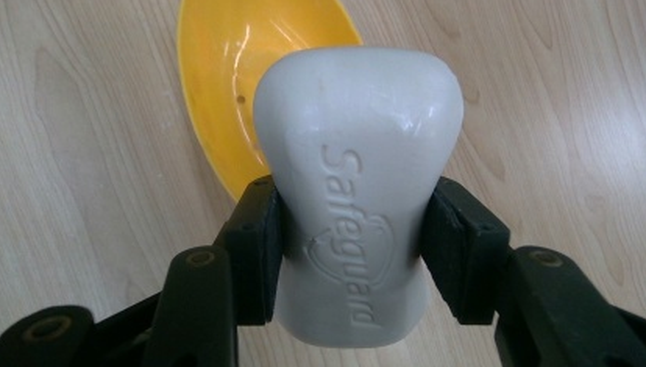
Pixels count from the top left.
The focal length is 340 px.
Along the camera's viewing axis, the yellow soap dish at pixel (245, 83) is 18.0 centimeters out.
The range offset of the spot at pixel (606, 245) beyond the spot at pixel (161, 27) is 3.7 centimeters.
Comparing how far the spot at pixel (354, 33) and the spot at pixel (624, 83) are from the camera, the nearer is the spot at pixel (354, 33).
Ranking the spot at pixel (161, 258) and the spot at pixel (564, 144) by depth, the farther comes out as the spot at pixel (564, 144).
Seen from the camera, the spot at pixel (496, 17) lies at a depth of 21.5 centimeters.
